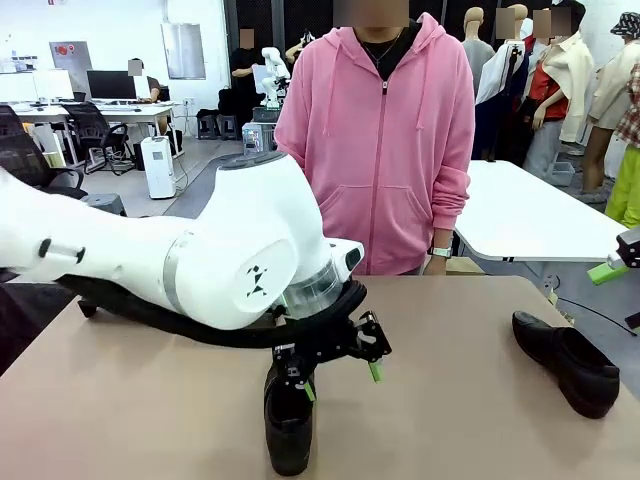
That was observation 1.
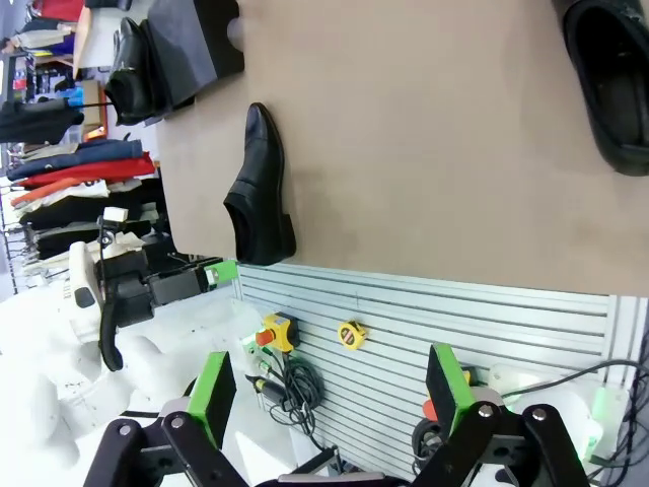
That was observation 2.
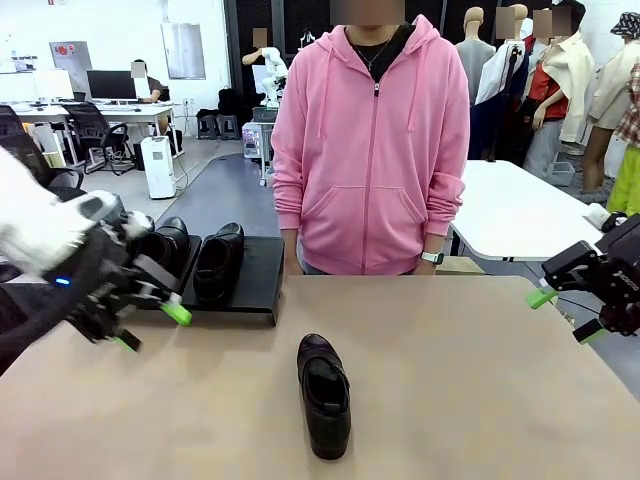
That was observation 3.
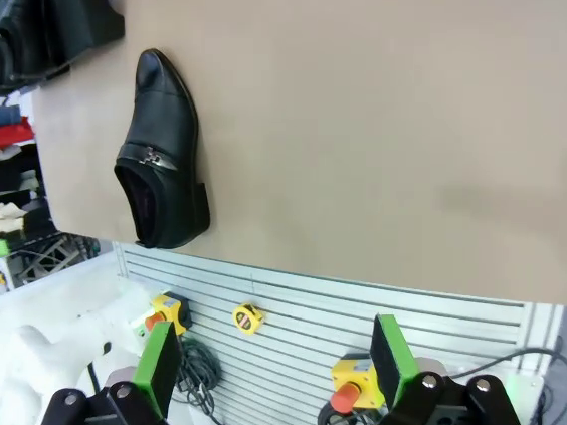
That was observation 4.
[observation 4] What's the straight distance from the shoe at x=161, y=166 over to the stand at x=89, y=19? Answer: About 284 mm.
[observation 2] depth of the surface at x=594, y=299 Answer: About 407 mm.
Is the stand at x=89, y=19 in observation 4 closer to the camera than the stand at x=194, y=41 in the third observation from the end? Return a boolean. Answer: True
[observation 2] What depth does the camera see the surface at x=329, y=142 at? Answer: About 519 mm.
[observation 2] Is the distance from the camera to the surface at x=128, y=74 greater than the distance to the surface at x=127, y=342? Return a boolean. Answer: False
